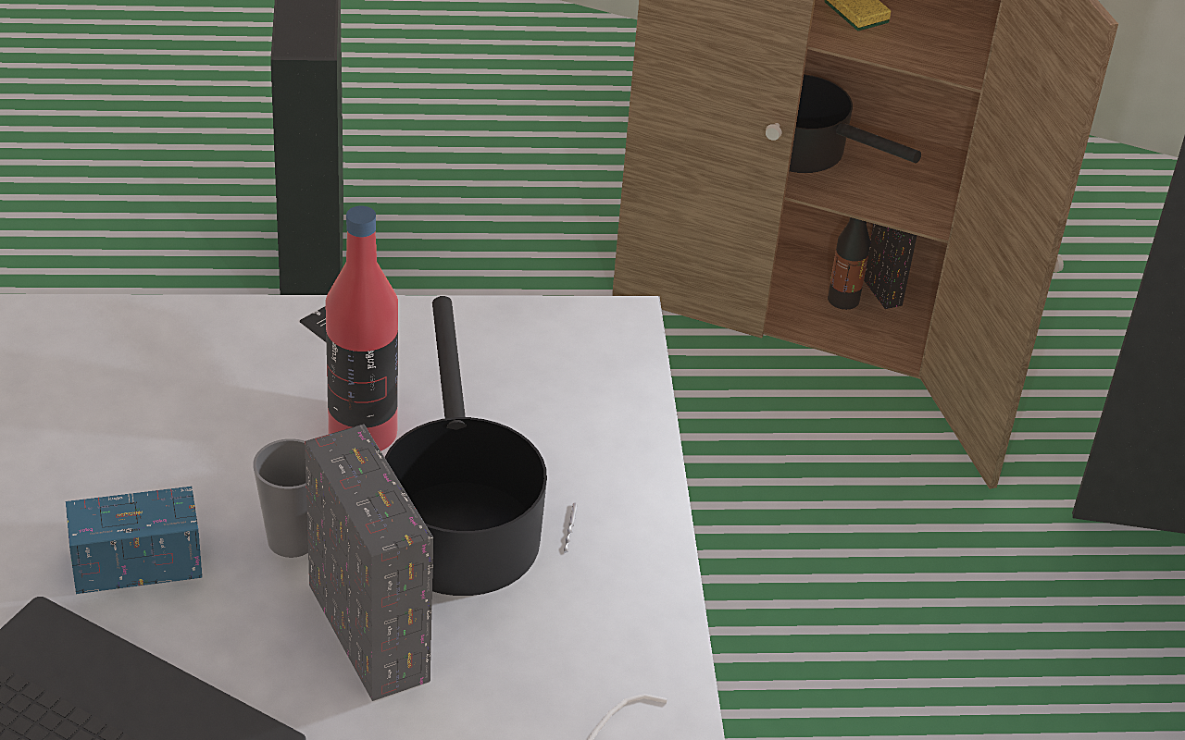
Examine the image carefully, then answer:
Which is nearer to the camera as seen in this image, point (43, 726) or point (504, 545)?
point (43, 726)

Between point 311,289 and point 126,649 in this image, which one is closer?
point 126,649

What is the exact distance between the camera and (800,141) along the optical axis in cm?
378.6

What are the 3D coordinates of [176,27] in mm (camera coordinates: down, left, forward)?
(-724, 878, 4612)

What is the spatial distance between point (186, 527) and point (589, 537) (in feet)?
1.39

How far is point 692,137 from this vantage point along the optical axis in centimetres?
374.9

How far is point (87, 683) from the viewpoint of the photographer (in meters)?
2.11

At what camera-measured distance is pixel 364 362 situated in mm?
2295

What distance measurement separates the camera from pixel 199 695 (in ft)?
6.91

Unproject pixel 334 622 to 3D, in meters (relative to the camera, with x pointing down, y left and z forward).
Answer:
(0.253, 0.257, 2.181)

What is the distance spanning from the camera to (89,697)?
6.871 ft

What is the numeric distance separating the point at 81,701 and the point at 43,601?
139 mm

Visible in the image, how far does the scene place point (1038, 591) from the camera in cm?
354.6

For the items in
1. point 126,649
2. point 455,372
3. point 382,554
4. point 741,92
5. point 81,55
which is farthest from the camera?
point 81,55

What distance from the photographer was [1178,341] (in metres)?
3.40

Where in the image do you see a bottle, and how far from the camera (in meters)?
[362,338], 2.273 meters

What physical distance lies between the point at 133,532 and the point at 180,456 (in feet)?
0.65

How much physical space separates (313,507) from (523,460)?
0.26m
